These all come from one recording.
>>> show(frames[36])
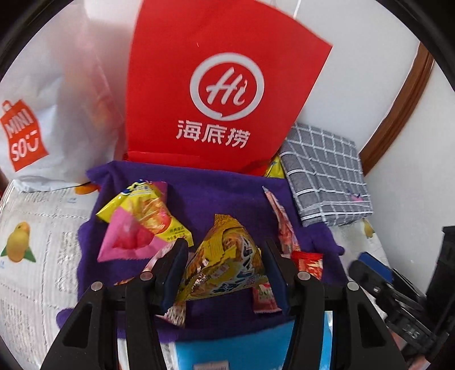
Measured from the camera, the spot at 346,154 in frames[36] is 15.4 inches away.
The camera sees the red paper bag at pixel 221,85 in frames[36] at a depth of 6.4 inches.
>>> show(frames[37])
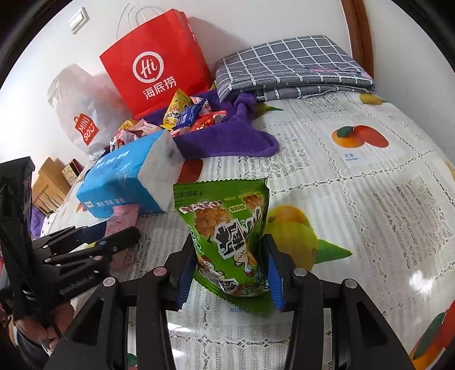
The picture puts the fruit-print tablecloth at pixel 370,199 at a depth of 4.5 inches.
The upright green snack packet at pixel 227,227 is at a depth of 3.3 inches.
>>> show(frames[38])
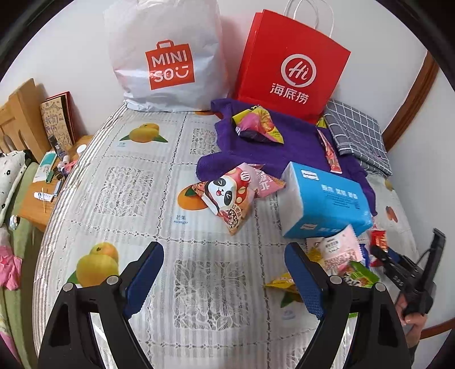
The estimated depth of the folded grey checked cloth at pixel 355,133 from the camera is 15.7 inches.
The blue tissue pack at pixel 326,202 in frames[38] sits 7.6 inches from the camera.
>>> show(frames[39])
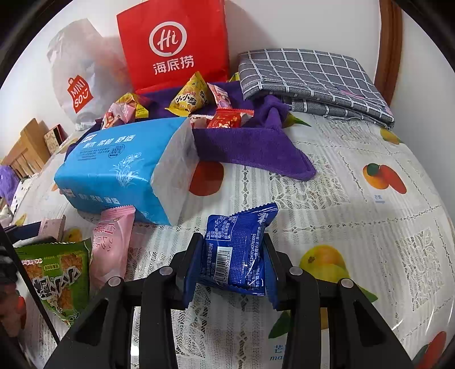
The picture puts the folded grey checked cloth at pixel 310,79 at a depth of 10.3 inches.
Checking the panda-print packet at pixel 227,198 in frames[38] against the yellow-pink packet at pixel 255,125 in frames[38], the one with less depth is the panda-print packet.
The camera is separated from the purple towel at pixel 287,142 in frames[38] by 13.8 inches.
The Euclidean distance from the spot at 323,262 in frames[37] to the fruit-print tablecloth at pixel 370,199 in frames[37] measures 2.8 inches.
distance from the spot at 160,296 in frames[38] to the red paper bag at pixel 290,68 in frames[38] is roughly 17.6 inches
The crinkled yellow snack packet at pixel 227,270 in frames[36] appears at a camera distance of 3.3 inches.
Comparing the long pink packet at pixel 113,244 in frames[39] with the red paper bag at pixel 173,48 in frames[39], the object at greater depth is the red paper bag.
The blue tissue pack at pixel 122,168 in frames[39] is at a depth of 4.2 inches.
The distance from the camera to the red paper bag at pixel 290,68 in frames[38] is 11.0 inches.
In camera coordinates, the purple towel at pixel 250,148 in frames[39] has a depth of 6.6 inches.
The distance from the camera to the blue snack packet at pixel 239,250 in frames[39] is 3.9 inches.
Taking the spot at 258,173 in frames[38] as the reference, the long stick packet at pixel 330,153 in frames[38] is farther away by 5.8 inches.
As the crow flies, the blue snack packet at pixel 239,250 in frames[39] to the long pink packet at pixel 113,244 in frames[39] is 3.8 inches.
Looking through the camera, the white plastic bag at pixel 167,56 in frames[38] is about 9.2 inches away.
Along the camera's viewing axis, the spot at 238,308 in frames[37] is 3.8 inches out.
